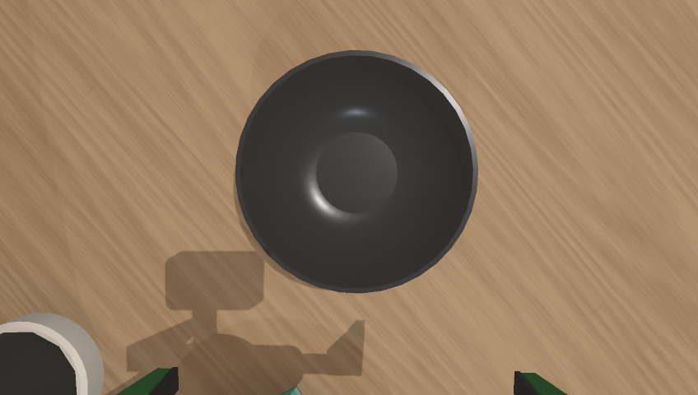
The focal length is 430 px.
Prompt: What distance along the pointing axis separates the jaws from the bowl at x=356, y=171?
Response: 18 centimetres

Prompt: Could you work out the full three-part move from my fingertips to the spot at x=422, y=170?
Response: right 5 centimetres; up 6 centimetres; forward 17 centimetres

Prompt: Does pointing the jaws straight at the spot at x=179, y=104 require an upward or a downward shift in the gripper camera image?
Response: up

